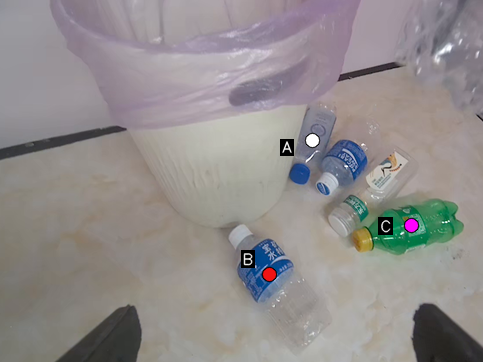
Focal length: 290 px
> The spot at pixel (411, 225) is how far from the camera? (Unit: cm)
Roughly 41 centimeters
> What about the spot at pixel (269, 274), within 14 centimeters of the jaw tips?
No
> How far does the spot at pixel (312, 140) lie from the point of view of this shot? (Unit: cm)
Roughly 50 centimeters
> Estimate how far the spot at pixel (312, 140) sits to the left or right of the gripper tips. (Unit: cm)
Right 7 centimeters
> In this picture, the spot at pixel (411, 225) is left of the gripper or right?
Right
